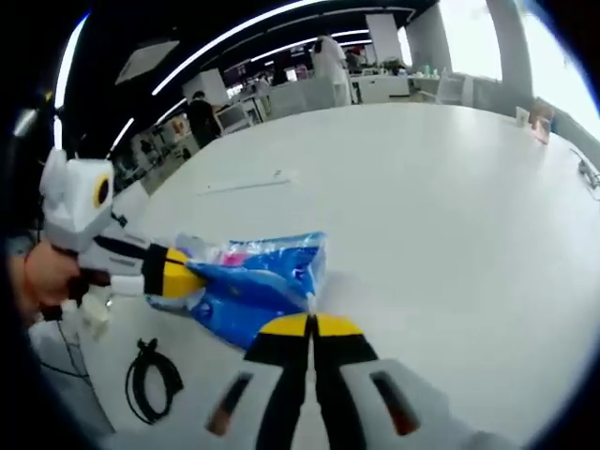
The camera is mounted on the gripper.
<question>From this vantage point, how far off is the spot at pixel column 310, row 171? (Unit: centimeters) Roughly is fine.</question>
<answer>Estimated at 35 cm.</answer>
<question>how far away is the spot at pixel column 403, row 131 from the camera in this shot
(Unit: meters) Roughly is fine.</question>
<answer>The depth is 0.39 m.</answer>
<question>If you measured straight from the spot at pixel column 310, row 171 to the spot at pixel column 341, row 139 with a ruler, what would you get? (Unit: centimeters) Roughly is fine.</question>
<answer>That's roughly 15 cm.</answer>
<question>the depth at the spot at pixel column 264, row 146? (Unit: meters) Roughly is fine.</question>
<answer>It's 0.54 m away.</answer>
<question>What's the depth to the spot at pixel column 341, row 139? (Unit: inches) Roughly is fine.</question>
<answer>Looks like 17 in.</answer>
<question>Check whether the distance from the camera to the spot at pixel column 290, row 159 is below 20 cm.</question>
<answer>no</answer>
